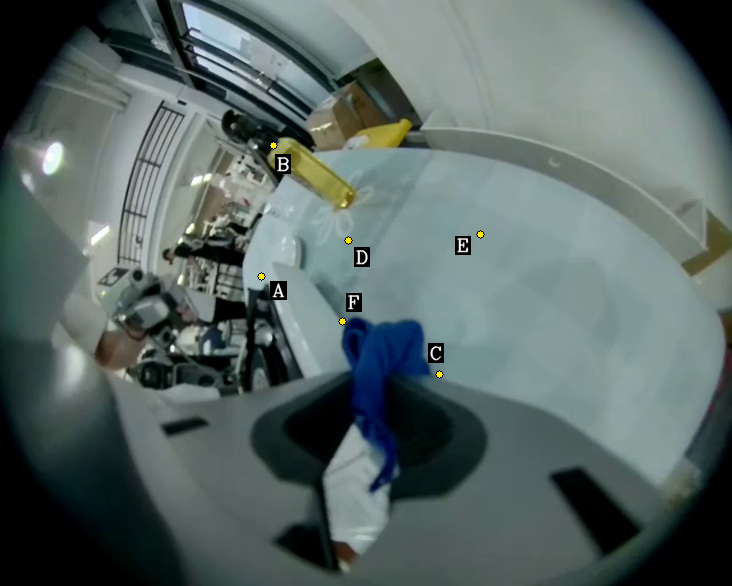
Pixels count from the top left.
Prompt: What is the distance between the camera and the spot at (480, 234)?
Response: 14.9 cm

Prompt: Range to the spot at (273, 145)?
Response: 17.0 cm

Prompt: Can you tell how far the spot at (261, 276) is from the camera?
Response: 50.5 cm

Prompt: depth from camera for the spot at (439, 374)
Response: 14.4 cm

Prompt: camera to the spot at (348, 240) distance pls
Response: 26.3 cm

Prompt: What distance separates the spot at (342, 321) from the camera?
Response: 23.1 cm

